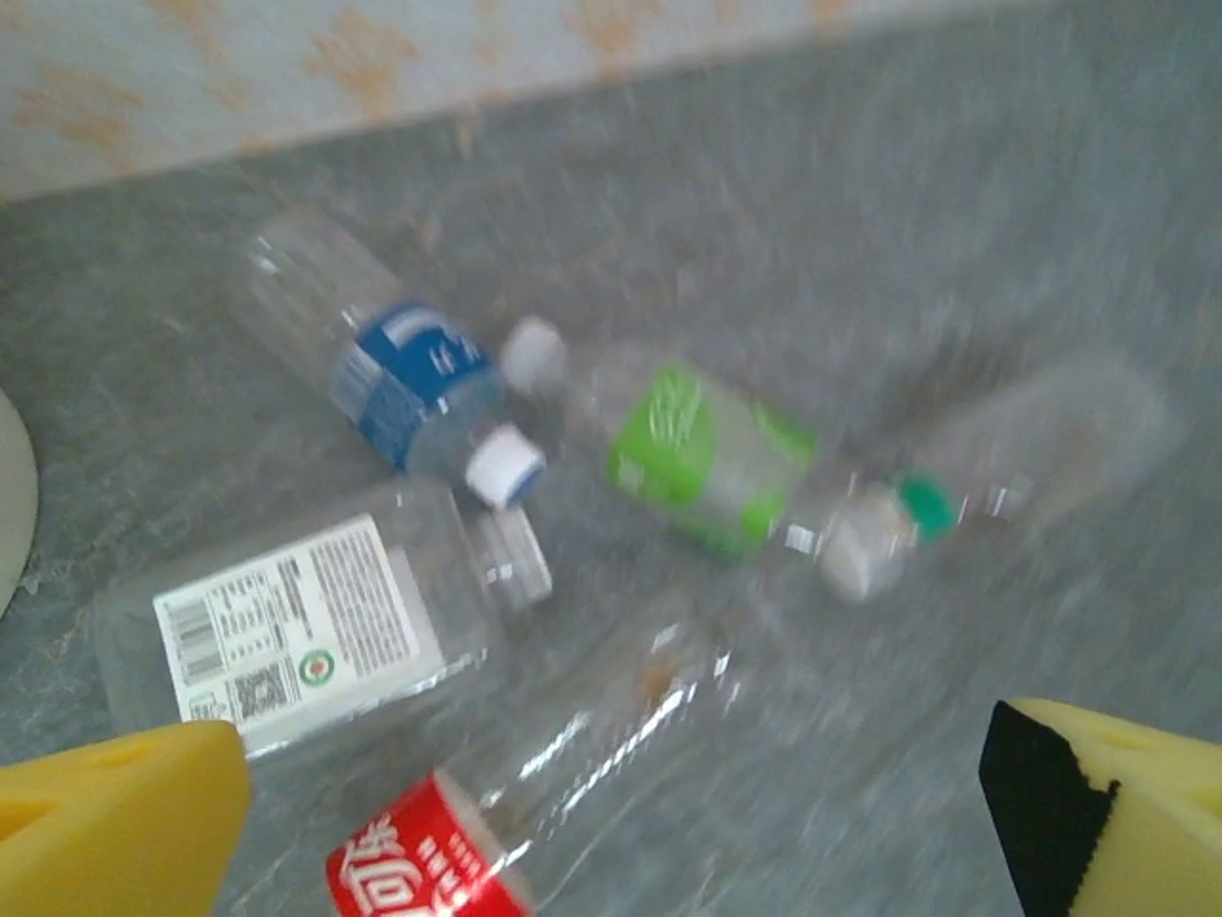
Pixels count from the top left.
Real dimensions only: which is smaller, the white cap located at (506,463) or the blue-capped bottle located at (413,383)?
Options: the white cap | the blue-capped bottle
the white cap
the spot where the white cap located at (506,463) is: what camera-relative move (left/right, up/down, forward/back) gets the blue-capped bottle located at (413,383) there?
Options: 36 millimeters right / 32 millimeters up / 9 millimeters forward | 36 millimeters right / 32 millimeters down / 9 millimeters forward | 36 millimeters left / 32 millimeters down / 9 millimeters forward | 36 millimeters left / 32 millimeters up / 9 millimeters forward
36 millimeters right / 32 millimeters down / 9 millimeters forward
